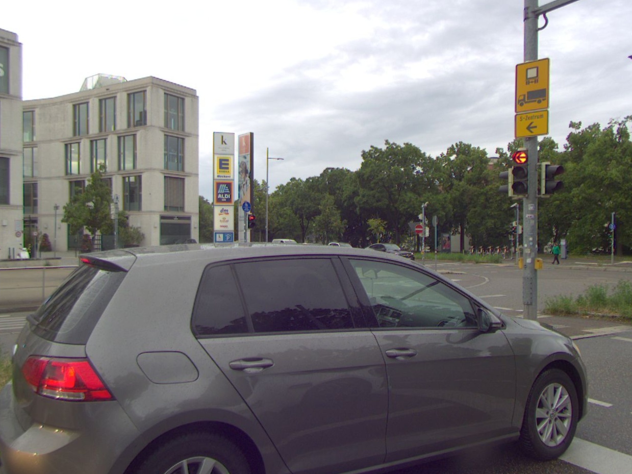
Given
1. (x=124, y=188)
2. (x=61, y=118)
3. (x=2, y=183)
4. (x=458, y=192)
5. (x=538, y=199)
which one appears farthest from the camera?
(x=458, y=192)

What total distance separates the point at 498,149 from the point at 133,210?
47575 millimetres

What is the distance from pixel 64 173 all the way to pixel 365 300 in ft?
186

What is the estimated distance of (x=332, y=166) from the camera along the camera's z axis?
244 feet

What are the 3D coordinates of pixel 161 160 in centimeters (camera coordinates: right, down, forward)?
(-1522, -719, 4846)

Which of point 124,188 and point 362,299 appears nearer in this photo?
point 362,299

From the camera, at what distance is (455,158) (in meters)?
70.2

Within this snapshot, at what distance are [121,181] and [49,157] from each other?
11.5 metres

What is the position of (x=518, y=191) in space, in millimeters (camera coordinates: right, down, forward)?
(26227, -5736, 67008)

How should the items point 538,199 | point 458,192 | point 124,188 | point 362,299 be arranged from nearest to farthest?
point 362,299
point 124,188
point 538,199
point 458,192

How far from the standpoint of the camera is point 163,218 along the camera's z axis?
161ft

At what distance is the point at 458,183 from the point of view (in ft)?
208

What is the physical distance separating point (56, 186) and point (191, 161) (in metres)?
15.8

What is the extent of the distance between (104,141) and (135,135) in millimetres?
4352

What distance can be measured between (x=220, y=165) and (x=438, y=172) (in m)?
32.1

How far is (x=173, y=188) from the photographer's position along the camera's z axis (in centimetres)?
5013

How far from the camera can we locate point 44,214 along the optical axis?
54280 mm

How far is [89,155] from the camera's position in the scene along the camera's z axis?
51.6m

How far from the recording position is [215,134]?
38.7 meters

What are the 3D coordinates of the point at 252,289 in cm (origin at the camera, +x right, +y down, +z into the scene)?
(-46, 36, 356)

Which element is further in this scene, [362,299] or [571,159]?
[571,159]

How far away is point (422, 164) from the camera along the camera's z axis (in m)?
63.3

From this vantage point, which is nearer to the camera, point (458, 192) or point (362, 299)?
point (362, 299)
